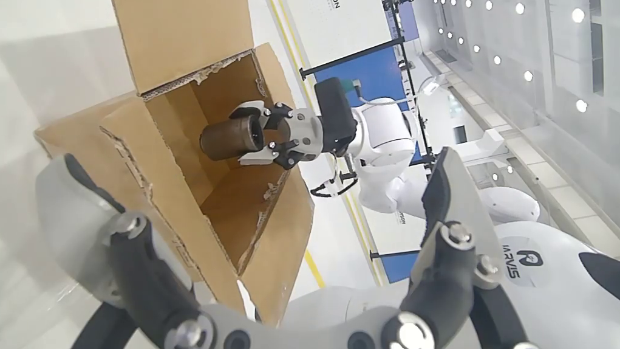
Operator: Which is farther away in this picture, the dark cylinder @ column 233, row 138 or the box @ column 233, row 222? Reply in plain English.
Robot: Out of the dark cylinder @ column 233, row 138 and the box @ column 233, row 222, the one further from the camera is the box.
